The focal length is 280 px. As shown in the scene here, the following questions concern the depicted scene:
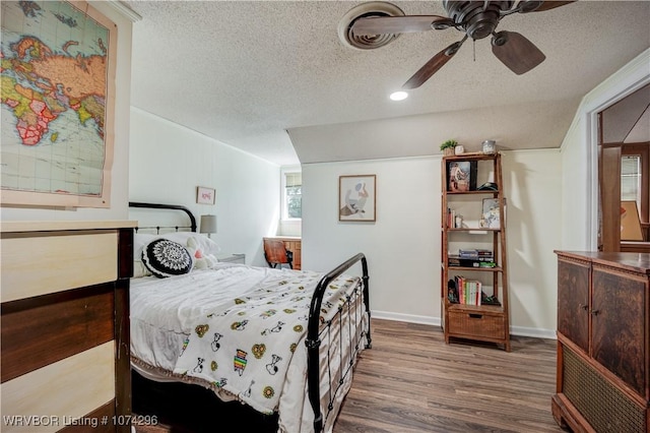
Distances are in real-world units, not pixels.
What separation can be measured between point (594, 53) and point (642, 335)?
174 cm

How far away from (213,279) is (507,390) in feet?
8.48

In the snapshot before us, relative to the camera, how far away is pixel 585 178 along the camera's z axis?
7.60 ft

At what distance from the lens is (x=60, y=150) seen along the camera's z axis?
46.8 inches

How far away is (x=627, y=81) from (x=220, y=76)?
2.92m

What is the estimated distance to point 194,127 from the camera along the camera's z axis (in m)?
3.46

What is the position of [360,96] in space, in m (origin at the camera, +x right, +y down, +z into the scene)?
(0.32, -1.09, 2.50)

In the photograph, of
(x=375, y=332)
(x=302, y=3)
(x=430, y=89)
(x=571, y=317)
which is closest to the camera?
(x=302, y=3)

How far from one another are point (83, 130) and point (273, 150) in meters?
3.44

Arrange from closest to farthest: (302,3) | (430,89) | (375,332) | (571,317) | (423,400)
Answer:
(302,3) → (571,317) → (423,400) → (430,89) → (375,332)

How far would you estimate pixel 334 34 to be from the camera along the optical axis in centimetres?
164

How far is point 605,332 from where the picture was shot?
1.37m

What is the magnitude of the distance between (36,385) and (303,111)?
272 cm

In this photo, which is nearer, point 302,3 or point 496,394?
point 302,3

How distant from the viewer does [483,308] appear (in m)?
2.93

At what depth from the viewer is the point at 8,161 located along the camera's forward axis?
1034mm

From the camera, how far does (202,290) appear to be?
2.18 m

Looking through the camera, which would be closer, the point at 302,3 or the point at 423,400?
the point at 302,3

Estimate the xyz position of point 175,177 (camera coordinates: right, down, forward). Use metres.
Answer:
(-1.85, -0.48, 3.40)

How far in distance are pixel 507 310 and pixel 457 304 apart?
46 cm

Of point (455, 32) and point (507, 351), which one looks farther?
point (507, 351)

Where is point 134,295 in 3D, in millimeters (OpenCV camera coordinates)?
(-1361, 563, 1966)

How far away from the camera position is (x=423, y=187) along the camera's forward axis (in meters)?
3.53
